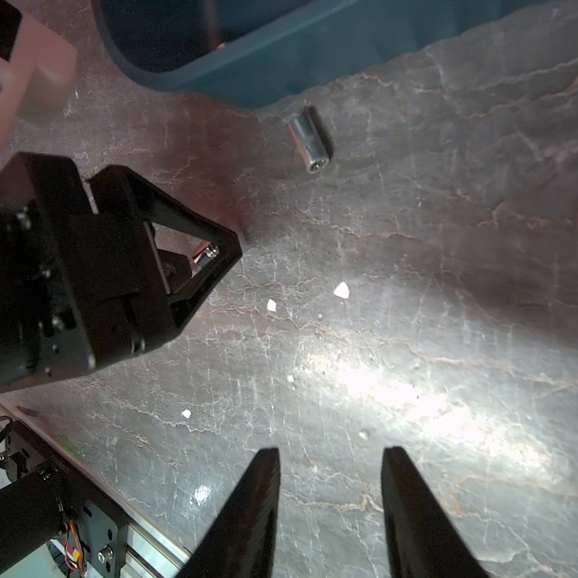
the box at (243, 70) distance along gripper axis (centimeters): 8.6
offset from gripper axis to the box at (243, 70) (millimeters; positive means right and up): -33, 100
